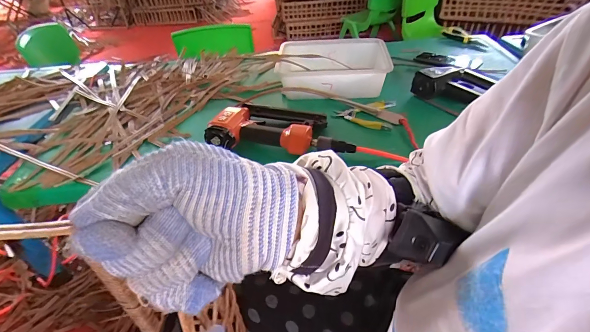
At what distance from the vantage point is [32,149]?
2.347 ft

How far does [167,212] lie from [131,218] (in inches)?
0.61

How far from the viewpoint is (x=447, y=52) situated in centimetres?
90.4

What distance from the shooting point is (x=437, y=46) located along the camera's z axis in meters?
0.93

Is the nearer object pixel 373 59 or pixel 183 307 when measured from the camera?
pixel 183 307

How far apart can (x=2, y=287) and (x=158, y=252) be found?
135.1cm

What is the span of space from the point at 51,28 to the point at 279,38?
1.69 meters

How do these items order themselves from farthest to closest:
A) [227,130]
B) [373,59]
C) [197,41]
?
1. [197,41]
2. [373,59]
3. [227,130]

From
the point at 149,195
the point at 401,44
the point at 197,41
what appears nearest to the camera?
the point at 149,195

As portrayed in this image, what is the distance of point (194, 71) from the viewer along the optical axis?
3.280ft

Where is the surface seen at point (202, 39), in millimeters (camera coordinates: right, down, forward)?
(-347, -472, 1202)

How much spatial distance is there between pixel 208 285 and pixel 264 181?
62mm

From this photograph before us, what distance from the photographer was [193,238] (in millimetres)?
165

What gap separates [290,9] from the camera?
8.077 feet

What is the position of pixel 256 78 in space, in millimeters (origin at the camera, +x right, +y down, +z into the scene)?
(-114, -260, 950)

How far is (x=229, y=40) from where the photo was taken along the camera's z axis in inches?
47.26

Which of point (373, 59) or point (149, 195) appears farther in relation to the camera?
point (373, 59)

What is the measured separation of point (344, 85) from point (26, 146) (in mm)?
732

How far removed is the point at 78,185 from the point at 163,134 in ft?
0.63

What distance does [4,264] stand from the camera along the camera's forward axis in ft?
3.73

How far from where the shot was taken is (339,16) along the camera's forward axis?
231.7cm

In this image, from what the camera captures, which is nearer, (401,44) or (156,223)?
(156,223)

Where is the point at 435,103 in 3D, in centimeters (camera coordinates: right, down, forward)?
(31.9, -14.1, 73.1)
